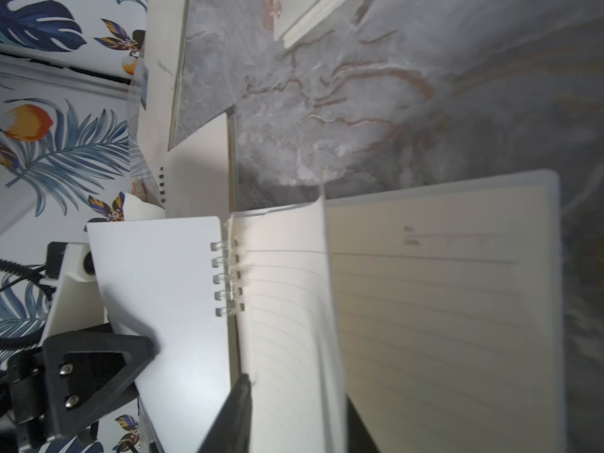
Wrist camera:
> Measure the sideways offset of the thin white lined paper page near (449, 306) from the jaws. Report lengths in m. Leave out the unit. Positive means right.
+0.054
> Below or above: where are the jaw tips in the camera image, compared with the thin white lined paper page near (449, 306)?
below
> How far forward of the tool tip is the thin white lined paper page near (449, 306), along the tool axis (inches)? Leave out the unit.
0.4
